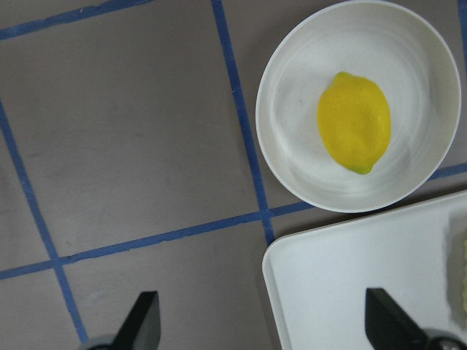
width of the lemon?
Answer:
6.9 centimeters.
